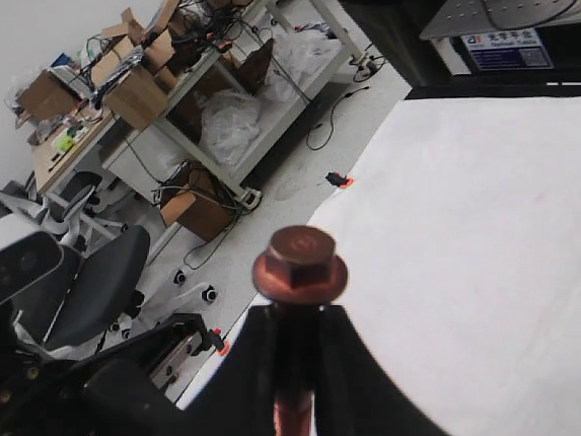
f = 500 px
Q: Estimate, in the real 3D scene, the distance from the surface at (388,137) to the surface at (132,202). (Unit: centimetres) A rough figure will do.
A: about 326 cm
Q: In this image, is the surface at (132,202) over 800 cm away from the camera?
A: no
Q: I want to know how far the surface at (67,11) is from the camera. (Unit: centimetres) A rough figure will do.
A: about 334 cm
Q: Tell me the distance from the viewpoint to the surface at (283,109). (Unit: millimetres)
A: about 2829 mm
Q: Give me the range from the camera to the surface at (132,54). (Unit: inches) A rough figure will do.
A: about 92 in
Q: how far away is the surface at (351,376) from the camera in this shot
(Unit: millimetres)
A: about 86 mm
